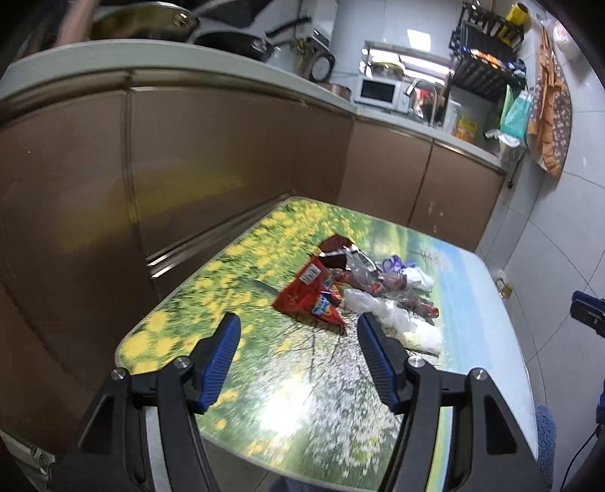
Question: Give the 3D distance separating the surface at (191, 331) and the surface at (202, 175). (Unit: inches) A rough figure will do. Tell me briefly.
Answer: Around 12 inches, point to point.

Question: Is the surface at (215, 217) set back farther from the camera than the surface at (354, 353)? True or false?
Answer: True

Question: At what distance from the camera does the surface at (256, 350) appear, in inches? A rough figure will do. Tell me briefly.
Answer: 10 inches.

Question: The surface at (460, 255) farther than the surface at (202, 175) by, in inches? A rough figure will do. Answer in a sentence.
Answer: That's about 4 inches.

